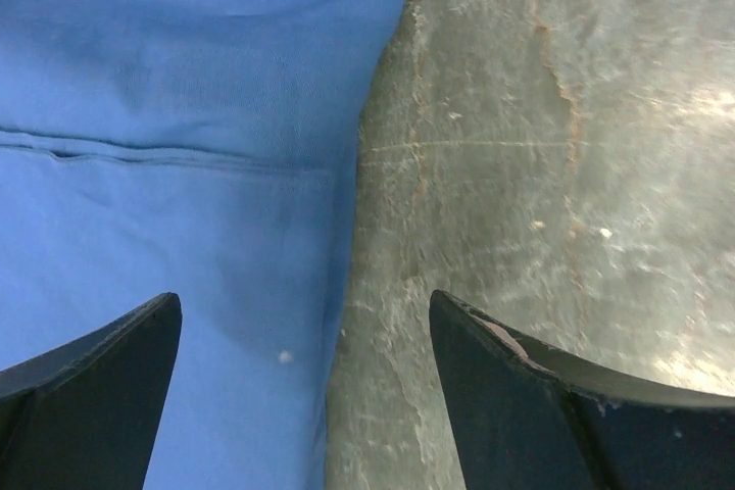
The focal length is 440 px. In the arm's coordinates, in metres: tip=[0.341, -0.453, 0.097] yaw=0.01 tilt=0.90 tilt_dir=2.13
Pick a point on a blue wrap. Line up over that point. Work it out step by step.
Blue wrap: pixel (150, 135)
Going straight down, the gripper lands at: (394, 264)
Error right in the image: about -0.081 m
Error up in the image: about 0.060 m
Image right, in the arm's axes = (cos(yaw), sin(yaw)) = (cos(0.01), sin(0.01)) = (1.000, 0.010)
Image up, in the arm's axes = (-sin(yaw), cos(yaw)) = (-0.010, 1.000)
Move = error right * image right + error up * image up = -0.081 * (1.000, 0.010) + 0.060 * (-0.010, 1.000) = (-0.082, 0.059) m
Goal = tip + move = (0.341, -0.453) + (-0.082, 0.059) = (0.259, -0.394) m
Distance to move = sqrt((-0.082)^2 + 0.059^2) = 0.101 m
Lined up before moving (within 0.02 m)? 0.101 >= 0.02, so no
